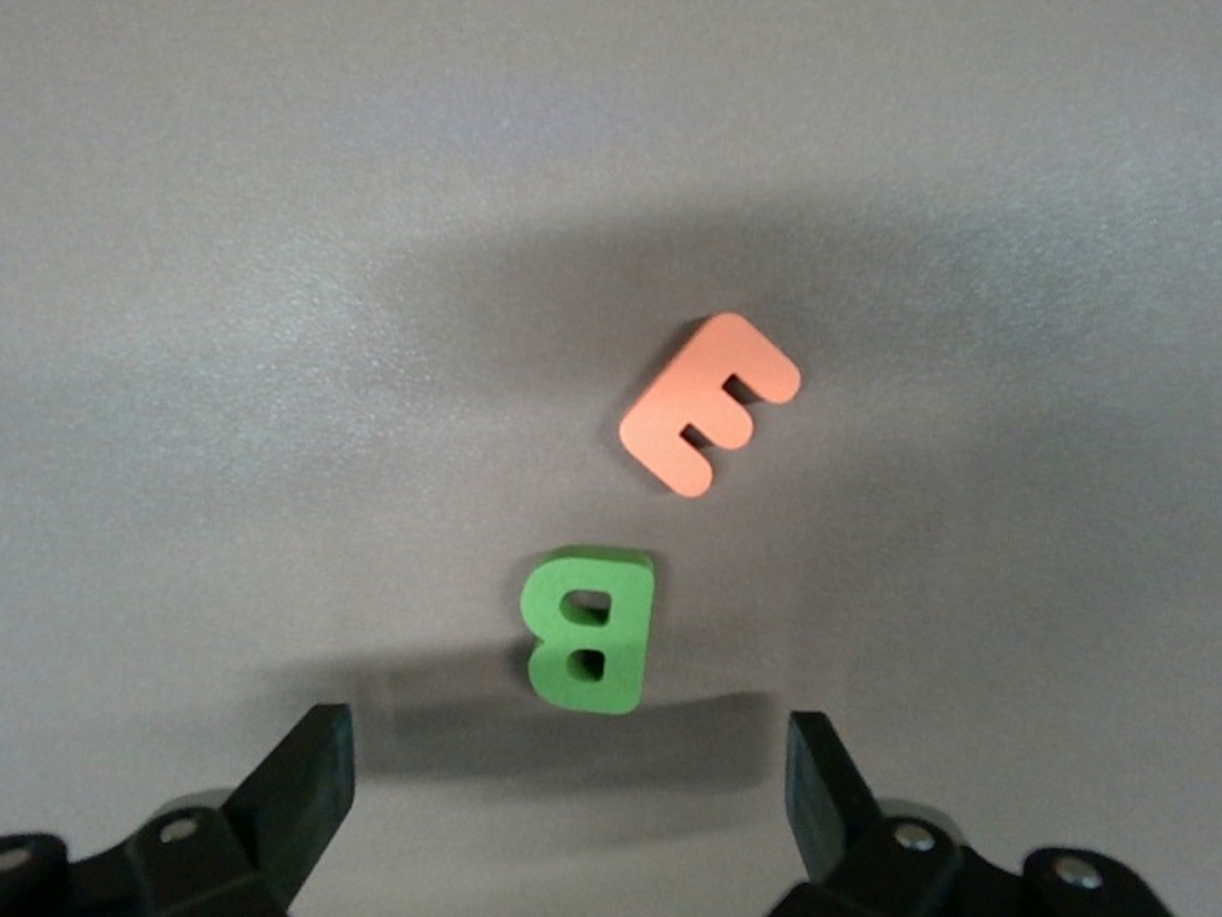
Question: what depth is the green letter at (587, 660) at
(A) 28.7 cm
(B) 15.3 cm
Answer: (B)

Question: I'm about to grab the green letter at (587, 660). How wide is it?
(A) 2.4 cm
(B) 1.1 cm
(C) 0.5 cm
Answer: (A)

